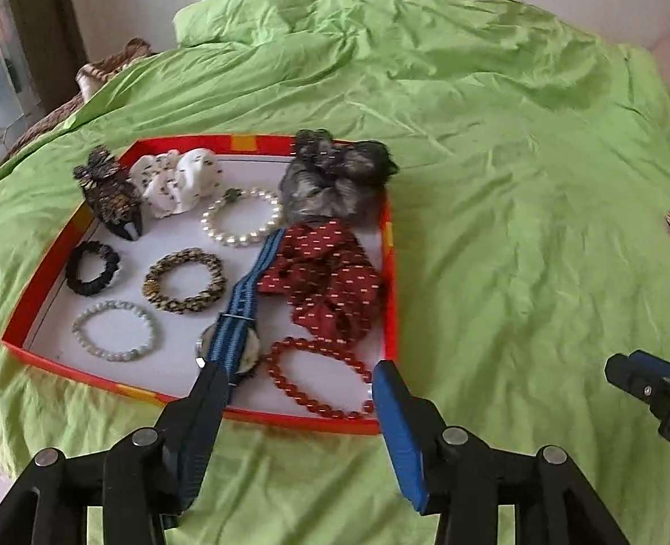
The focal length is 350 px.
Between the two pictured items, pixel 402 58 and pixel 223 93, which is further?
pixel 402 58

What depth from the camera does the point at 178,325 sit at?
21.3 cm

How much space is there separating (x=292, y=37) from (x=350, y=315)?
53.9 centimetres

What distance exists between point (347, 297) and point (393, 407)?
12.1cm

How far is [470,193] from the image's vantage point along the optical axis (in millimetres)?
333

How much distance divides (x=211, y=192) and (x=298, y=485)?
237mm

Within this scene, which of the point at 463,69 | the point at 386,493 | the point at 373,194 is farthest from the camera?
the point at 463,69

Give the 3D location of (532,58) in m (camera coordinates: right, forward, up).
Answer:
(0.369, 0.472, 0.383)

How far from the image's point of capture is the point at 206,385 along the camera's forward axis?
0.300ft

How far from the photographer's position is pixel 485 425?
0.184 m

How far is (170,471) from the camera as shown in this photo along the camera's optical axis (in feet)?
0.203

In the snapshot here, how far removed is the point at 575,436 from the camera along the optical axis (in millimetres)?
173

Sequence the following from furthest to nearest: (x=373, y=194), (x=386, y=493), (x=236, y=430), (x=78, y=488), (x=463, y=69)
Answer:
(x=463, y=69) → (x=373, y=194) → (x=236, y=430) → (x=386, y=493) → (x=78, y=488)

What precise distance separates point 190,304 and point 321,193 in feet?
0.427

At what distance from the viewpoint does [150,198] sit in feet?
0.821

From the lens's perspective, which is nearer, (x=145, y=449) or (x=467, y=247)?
(x=145, y=449)

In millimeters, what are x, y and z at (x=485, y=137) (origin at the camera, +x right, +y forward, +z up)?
(207, 418, 180)

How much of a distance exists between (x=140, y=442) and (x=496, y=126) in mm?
540

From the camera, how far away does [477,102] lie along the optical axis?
480 millimetres

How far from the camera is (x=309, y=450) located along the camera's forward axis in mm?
172

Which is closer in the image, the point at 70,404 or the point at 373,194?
the point at 70,404

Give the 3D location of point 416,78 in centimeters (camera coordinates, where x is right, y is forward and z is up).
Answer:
(14.8, 52.7, 33.2)

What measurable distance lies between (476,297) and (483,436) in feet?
0.349
